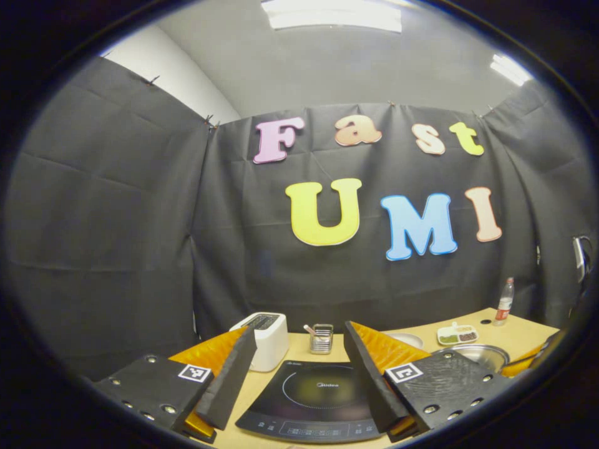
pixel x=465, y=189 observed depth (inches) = 31.2
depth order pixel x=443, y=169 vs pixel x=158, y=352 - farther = pixel x=443, y=169
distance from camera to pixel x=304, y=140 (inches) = 40.8
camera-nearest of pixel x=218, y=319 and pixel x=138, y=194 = pixel x=138, y=194
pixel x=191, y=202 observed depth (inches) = 37.9
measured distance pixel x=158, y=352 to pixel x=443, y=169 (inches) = 68.0
